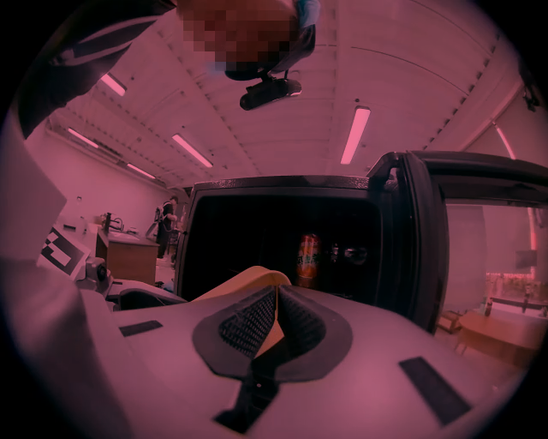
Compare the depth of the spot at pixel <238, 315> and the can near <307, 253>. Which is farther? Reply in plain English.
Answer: The can near <307, 253> is the farther one.
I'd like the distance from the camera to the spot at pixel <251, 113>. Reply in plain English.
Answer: The spot at pixel <251, 113> sits about 2137 millimeters away.
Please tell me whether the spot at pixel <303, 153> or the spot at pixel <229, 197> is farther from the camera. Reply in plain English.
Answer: The farther one is the spot at pixel <303, 153>.
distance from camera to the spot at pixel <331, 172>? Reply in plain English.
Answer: Roughly 3664 millimeters.
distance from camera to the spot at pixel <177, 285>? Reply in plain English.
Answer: Somewhere near 211 millimeters.
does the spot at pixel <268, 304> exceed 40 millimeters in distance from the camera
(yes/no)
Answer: Yes
